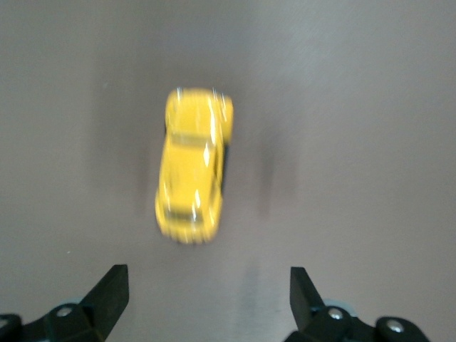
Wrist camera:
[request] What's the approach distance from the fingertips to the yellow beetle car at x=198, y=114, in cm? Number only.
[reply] 1.1
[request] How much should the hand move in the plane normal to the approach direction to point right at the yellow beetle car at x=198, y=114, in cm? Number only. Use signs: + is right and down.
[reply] (-0.8, -9.3)
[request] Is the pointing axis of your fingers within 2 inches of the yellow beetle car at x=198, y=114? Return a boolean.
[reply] False
